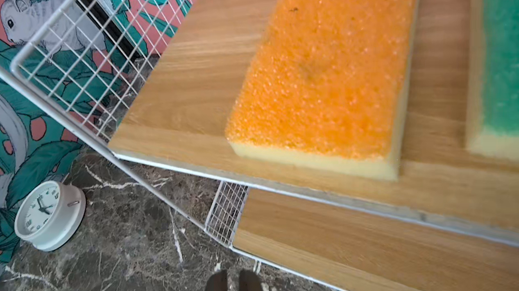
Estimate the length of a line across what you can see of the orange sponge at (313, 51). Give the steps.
Real size ≈ 6.8 cm
Opposite edges: (258, 46), (409, 62)
Size in pixels = sqrt((409 - 258)^2 + (62 - 46)^2) = 152 px
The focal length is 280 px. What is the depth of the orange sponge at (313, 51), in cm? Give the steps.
Depth = focal length * real size / size in pixels = 280 * 6.8 / 152 = 12.5 cm
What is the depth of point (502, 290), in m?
0.25
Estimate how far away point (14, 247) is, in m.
0.59
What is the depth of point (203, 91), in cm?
17.8
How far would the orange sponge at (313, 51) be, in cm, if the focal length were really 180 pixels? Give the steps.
Depth = focal length * real size / size in pixels = 180 * 6.8 / 152 = 8.1 cm
